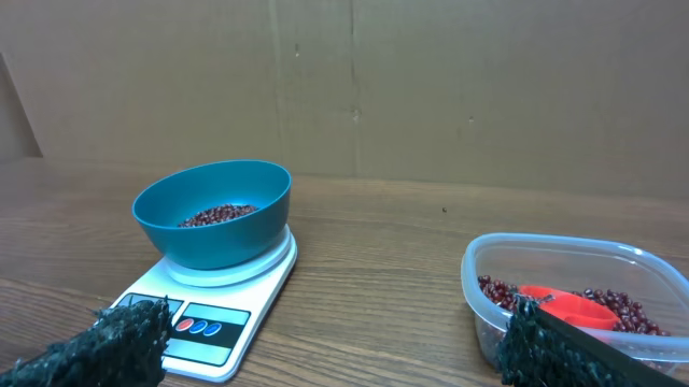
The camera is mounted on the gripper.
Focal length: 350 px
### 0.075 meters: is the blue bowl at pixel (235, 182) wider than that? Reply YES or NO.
YES

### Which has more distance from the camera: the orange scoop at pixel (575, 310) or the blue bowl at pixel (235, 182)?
the blue bowl

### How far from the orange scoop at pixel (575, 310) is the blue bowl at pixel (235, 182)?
386 millimeters

